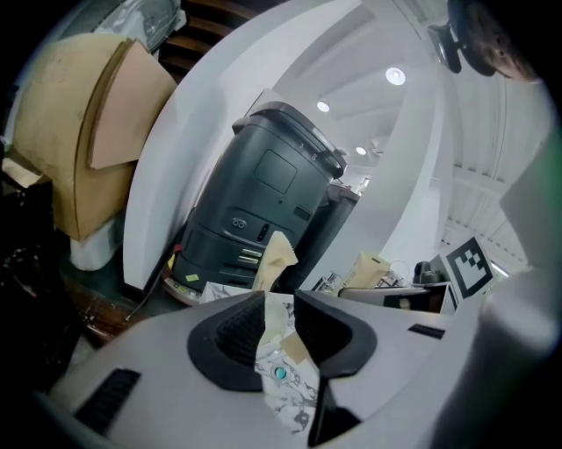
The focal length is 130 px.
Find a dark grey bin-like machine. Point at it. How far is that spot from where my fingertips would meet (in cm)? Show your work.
Where the fingertips would meet: at (288, 286), depth ≈ 11.0 cm
Dark grey bin-like machine: at (270, 180), depth ≈ 49.8 cm
Forward = object depth − fingertip depth = 49.8 − 11.0 = 38.8 cm
Right of the fingertips ≈ -4.6 cm
Down from the fingertips ≈ -22.9 cm
Distance = √(forward² + right² + down²) = √(38.8² + (-4.6)² + (-22.9)²) = 45.3 cm
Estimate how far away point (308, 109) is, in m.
4.27
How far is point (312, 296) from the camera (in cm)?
9.3
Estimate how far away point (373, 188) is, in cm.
57.0
